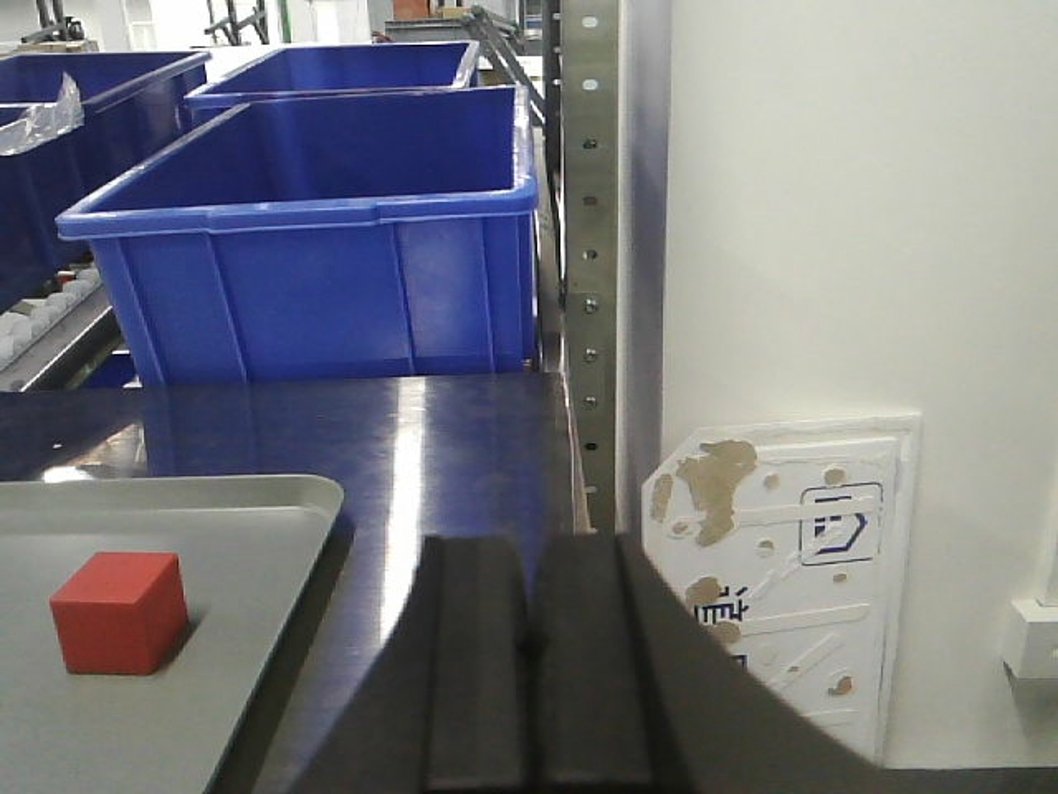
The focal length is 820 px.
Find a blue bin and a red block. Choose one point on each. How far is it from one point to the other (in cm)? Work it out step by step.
Blue bin: at (336, 235), depth: about 59.4 cm
Red block: at (119, 612), depth: about 31.2 cm
Offset in the image plane: about 19.0 cm
Depth offset = 59.4 - 31.2 = 28.2 cm
Straight-line distance = sqrt(offset in the image plane^2 + depth offset^2) = sqrt(19.0^2 + 28.2^2) = 34.0 cm
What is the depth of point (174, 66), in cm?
122.5
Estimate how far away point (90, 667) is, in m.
0.32
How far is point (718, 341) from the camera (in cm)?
85.4
